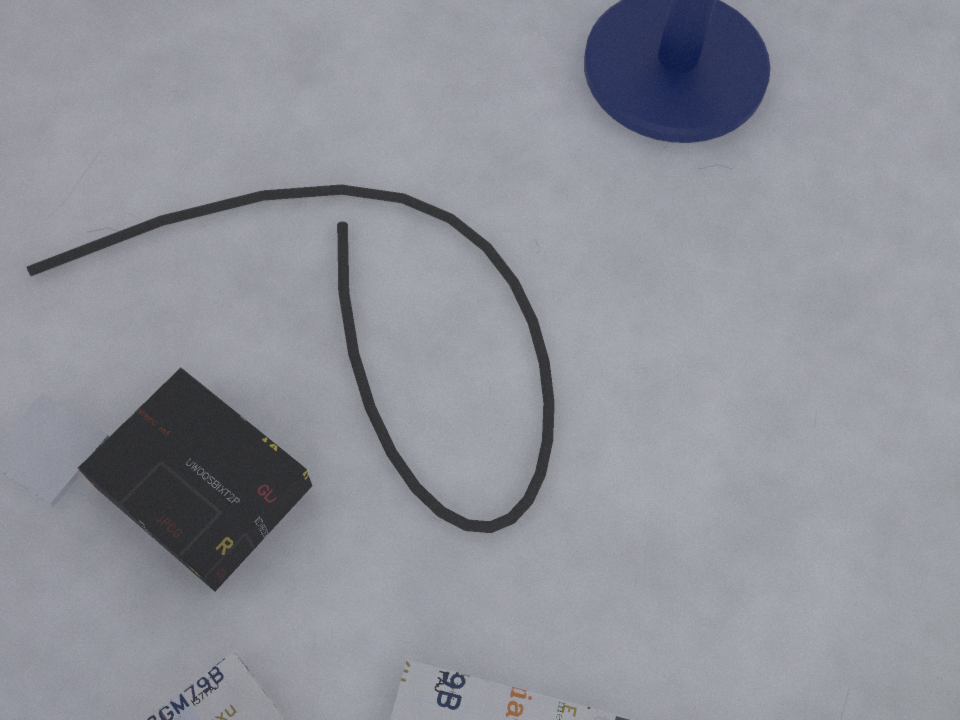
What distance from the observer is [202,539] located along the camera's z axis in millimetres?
572

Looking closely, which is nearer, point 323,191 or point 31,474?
point 31,474

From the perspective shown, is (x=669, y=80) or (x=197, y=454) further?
(x=669, y=80)

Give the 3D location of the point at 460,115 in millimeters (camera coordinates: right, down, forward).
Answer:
(-13, -159, 726)

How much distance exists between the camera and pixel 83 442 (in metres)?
0.619

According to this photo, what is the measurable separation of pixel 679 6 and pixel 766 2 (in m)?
0.125

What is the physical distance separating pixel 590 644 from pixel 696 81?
0.367 m

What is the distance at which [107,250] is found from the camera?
0.678m

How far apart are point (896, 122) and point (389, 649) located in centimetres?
46.7

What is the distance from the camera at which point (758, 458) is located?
629 millimetres

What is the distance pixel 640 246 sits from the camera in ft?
2.252

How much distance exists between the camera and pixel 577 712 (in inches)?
21.81

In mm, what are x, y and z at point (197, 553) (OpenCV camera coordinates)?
(-144, 98, 569)

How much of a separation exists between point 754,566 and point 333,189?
335mm

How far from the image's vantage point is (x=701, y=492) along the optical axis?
2.032 ft

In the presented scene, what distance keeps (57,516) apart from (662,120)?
0.431 m

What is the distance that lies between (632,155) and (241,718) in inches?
16.18

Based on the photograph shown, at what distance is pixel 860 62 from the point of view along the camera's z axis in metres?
0.751

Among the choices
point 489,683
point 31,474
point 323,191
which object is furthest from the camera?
point 323,191

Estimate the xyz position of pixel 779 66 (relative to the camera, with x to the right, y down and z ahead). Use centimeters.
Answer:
(20.1, -19.7, 74.9)

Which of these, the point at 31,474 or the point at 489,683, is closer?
the point at 489,683

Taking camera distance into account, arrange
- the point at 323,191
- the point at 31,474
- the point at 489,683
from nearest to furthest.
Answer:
the point at 489,683 → the point at 31,474 → the point at 323,191

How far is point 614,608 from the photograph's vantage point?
0.591 m
